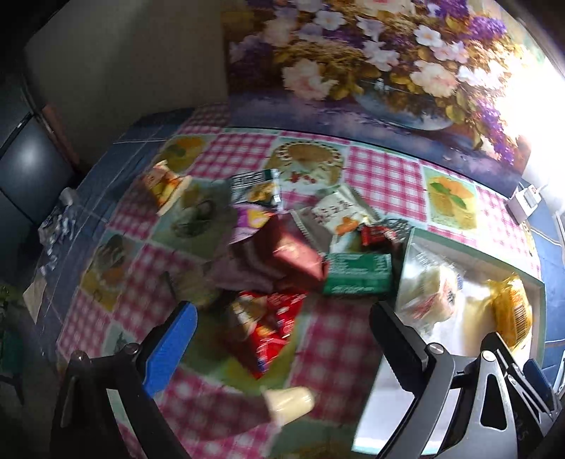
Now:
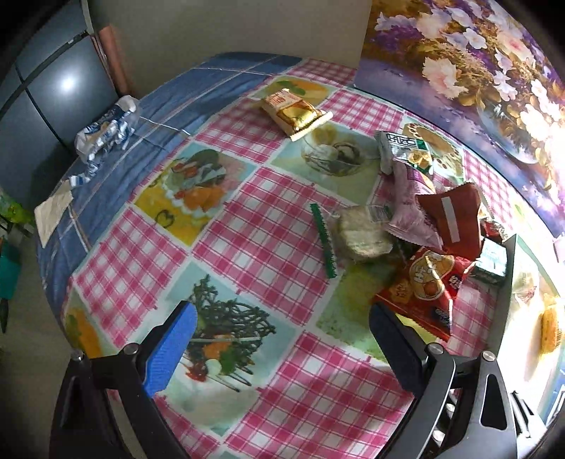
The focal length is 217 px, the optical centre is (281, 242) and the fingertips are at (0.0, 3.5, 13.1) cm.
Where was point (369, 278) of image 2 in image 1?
[214, 322]
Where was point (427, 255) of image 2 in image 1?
[238, 301]
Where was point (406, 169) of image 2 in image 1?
[237, 215]
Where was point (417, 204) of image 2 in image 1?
[230, 254]
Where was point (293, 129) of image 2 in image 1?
[159, 205]
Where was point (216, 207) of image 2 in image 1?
[121, 282]
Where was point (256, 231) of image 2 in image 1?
[142, 297]
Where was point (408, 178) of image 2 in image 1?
[234, 225]
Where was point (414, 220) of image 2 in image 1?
[225, 271]
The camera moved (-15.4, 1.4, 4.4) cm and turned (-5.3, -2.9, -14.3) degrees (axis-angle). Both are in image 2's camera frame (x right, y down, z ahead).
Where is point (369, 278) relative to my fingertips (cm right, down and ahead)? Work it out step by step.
In image 1: (214, 322)
Lens distortion: too large to triangulate
Depth by eye ≈ 17.8 cm
Right of the camera ≈ 7.8 cm
Down from the camera ≈ 3.1 cm
From the fingertips = (right, down, depth) - fingertips = (7.8, 3.1, 17.8) - (0.0, 3.5, 13.1) = (7.8, -0.4, 4.7) cm
Would closing now pinch that exact spot? no
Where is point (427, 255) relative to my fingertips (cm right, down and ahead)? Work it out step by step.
In image 1: (238, 301)
Lens distortion: too large to triangulate
Depth by eye ≈ 14.3 cm
Right of the camera ≈ 11.5 cm
Down from the camera ≈ 1.1 cm
From the fingertips = (right, down, depth) - fingertips = (11.5, 1.1, 14.3) - (0.0, 3.5, 13.1) = (11.5, -2.4, 1.2) cm
Would closing now pinch that exact spot? no
